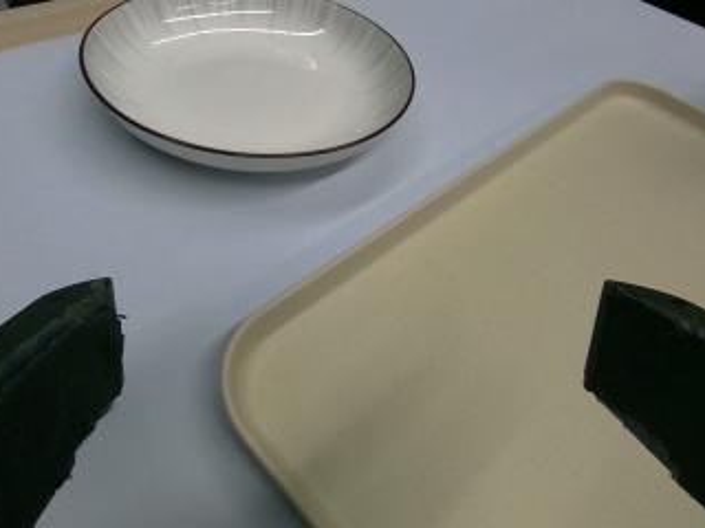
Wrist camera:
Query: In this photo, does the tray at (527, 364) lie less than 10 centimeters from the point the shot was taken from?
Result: No.
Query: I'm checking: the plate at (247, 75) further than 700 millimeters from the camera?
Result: No.
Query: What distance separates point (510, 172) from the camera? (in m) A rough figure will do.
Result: Approx. 0.29 meters.
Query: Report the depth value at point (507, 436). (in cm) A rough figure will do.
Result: Approx. 19 centimeters.
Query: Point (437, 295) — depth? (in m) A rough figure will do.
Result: Approx. 0.22 meters.
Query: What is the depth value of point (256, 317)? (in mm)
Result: Approx. 182 millimeters.
